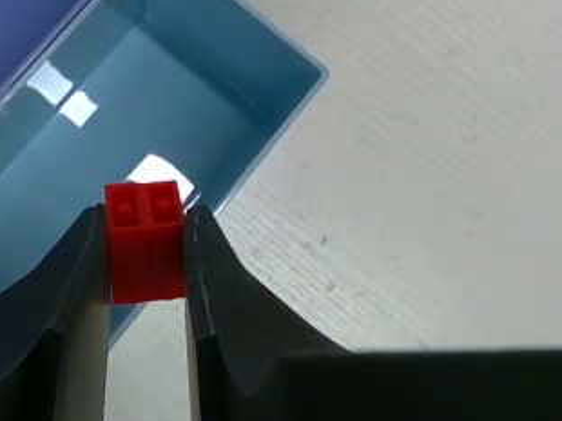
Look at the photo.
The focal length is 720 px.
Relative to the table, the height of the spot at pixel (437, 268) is 0.0 cm.
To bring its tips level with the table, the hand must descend 13.7 cm.
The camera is 28.7 cm above the table.
